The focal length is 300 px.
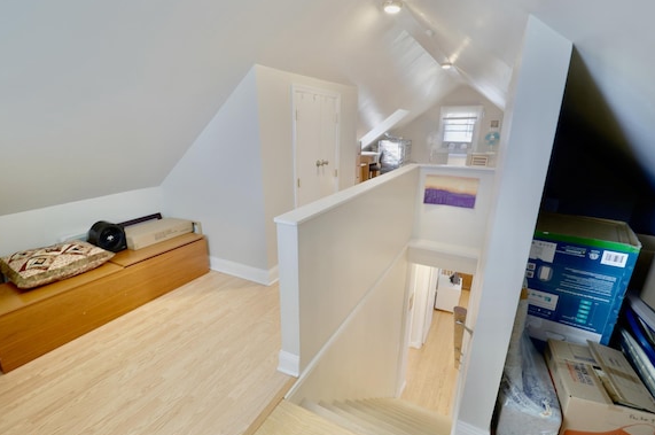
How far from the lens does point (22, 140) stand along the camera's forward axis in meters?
1.82

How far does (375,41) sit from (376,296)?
2.76 meters

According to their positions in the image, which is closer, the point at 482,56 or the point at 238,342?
the point at 238,342

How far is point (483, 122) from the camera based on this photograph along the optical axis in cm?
826

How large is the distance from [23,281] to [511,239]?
2.83m

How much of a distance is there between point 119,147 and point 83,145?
0.88 feet

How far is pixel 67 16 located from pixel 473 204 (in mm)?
3352

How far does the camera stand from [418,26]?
10.4 feet

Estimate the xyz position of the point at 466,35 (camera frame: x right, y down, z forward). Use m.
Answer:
(0.96, -1.27, 2.14)

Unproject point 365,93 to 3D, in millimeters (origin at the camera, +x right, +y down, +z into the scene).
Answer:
(541, -1789, 4418)

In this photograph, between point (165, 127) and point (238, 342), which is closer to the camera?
point (238, 342)

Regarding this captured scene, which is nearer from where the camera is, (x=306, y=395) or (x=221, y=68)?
(x=306, y=395)

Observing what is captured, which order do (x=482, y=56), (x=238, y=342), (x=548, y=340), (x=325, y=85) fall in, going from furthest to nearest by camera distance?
(x=325, y=85) > (x=482, y=56) > (x=238, y=342) > (x=548, y=340)

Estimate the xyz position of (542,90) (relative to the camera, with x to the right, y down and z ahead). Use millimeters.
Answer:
(750, -446, 1087)

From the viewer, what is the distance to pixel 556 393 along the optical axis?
145 centimetres

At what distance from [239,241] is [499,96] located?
13.4 feet

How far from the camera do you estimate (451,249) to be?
11.0 feet

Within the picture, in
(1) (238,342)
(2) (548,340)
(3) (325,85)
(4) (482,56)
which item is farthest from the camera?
(3) (325,85)

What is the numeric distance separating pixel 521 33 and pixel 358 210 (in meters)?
1.27

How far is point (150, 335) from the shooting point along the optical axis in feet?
7.03

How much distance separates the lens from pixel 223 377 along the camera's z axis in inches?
70.8

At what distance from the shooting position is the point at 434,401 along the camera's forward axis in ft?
12.9

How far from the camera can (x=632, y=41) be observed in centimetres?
80
